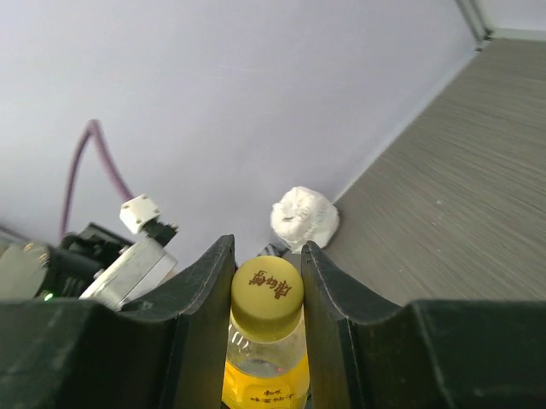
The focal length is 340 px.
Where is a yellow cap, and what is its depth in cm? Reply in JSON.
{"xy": [268, 285], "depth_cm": 13.7}
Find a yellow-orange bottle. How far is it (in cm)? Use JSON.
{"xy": [266, 377], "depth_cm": 16.7}
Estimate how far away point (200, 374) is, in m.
0.080
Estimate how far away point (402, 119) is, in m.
0.834
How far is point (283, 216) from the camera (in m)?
0.759
